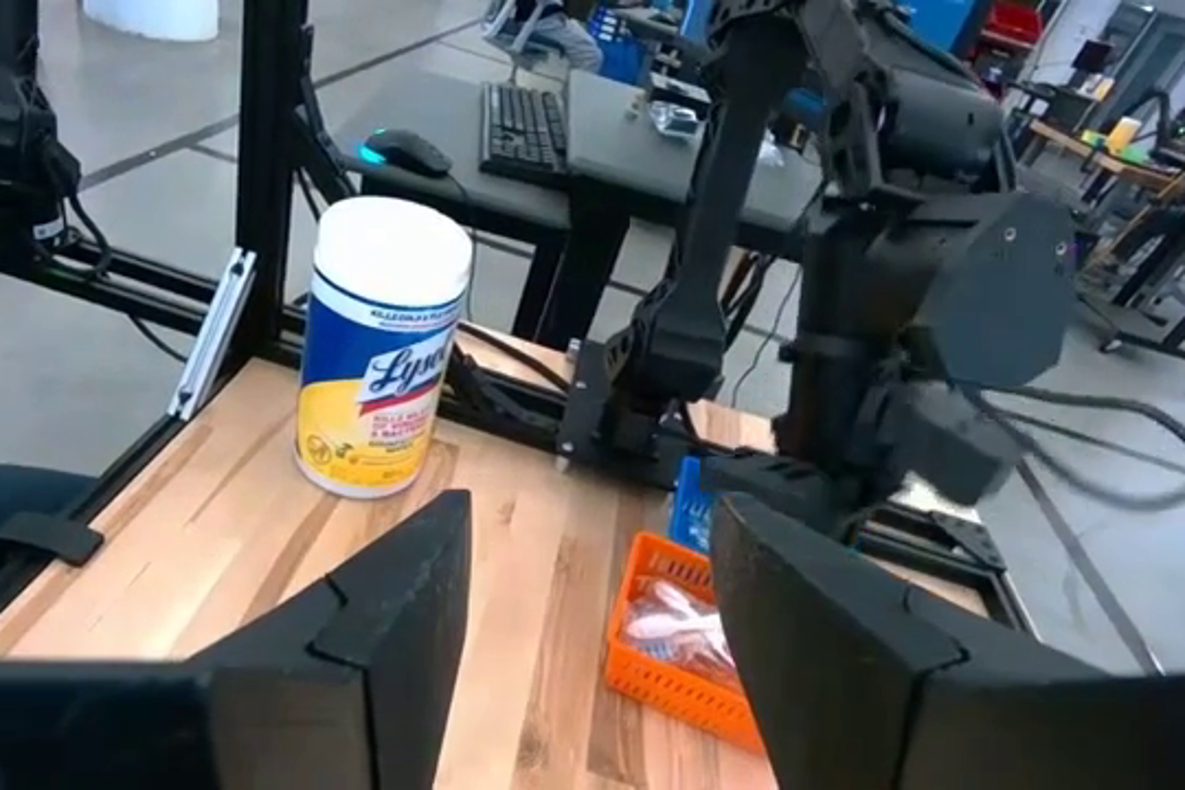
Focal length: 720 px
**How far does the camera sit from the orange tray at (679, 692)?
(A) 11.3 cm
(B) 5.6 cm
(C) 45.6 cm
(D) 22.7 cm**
C

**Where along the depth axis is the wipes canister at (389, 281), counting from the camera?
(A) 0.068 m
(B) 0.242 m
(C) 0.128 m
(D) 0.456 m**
D

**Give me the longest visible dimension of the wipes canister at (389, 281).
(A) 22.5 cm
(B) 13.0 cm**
A

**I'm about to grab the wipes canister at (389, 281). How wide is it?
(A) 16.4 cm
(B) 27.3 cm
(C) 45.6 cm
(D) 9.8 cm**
D

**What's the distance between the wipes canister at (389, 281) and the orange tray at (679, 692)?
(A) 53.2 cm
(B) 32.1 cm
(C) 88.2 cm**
B

